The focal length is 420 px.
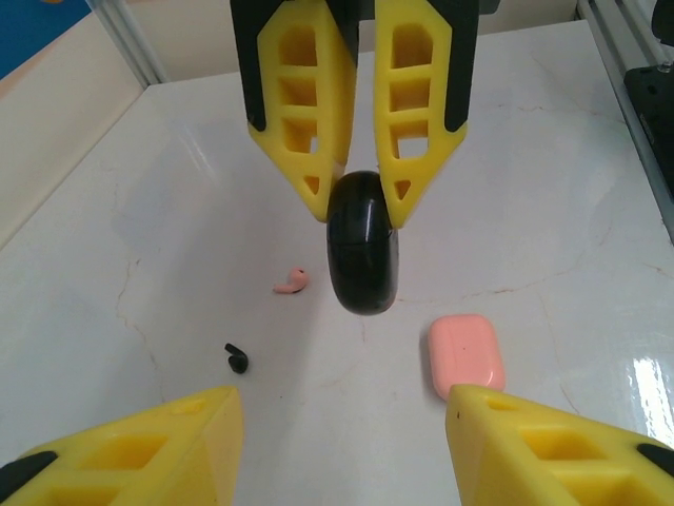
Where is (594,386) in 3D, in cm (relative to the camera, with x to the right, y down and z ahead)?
(15.7, 8.2, 25.1)

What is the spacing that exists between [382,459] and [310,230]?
0.713 feet

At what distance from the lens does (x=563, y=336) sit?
0.276m

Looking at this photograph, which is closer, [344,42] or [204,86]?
[344,42]

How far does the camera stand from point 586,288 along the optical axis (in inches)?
11.59

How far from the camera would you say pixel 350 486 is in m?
0.249

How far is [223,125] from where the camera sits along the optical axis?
22.97 inches

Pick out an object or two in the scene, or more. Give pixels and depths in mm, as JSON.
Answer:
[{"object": "table", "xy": [158, 211], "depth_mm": 487}]

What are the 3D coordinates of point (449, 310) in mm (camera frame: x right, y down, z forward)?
(83, 43, 310)

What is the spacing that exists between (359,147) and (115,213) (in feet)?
1.016

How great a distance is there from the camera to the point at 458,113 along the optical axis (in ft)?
0.359

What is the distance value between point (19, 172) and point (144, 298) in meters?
0.349

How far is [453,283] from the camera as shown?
1.062ft

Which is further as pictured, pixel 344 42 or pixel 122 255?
pixel 122 255

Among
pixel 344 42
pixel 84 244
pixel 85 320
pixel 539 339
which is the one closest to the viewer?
pixel 344 42

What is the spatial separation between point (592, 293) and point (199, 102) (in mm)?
601

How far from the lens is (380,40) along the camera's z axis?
0.105 m

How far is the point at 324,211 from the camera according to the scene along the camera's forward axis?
0.130 metres
